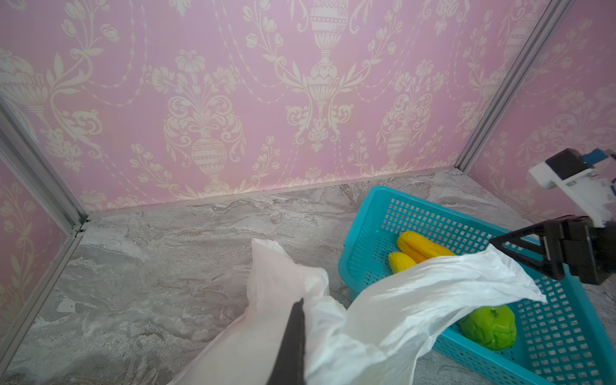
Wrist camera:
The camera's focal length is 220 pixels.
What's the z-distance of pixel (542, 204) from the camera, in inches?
About 25.6 inches.
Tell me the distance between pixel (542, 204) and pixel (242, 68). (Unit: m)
About 0.915 meters.
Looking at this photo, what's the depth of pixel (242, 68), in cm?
About 46.2 centimeters.
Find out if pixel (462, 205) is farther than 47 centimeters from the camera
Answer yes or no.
Yes.
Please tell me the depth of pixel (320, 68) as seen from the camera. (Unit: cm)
About 50.6 centimeters.
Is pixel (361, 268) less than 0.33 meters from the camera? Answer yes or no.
No.
